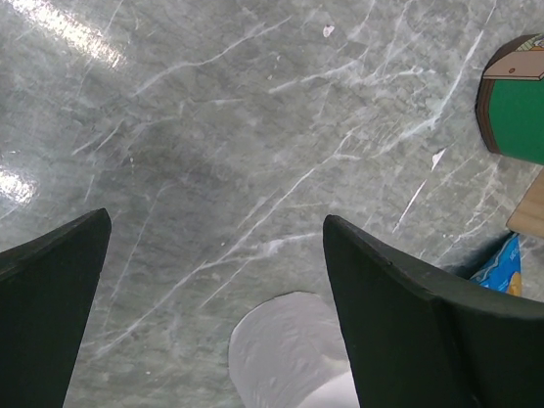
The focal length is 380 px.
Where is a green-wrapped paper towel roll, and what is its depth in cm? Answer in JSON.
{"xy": [510, 99], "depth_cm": 34.2}
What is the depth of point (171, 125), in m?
0.275
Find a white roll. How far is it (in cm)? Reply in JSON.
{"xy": [288, 359], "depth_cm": 28.0}
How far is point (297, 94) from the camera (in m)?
0.305
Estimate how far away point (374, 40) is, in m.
0.318
